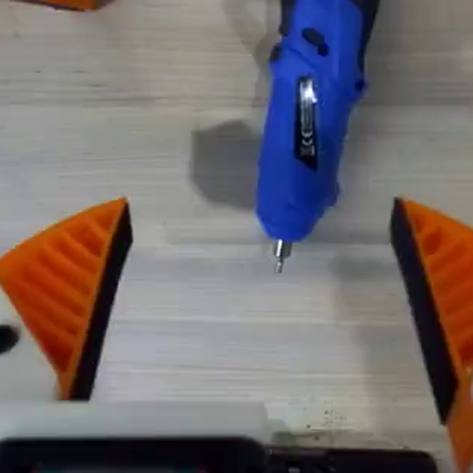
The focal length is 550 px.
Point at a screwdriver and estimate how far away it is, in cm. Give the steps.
Pixel: (316, 79)
Endpoints: (270, 91), (354, 101)
Size in the image = √((354 - 270)² + (101 - 91)²) = 85 px
Physical size ≈ 4.6 cm
Depth = focal length × physical size / size in the image = 550 × 4.6 / 85 = 29.8 cm
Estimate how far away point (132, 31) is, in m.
0.33
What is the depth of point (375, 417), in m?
0.39
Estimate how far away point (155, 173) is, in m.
0.35
